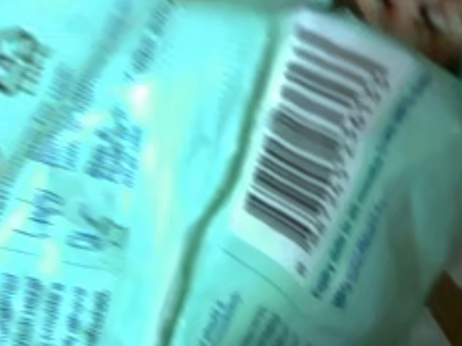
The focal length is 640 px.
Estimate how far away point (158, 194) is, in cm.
7.9
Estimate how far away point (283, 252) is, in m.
0.073
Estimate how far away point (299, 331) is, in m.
0.074
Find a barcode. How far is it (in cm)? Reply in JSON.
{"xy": [330, 82], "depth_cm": 7.0}
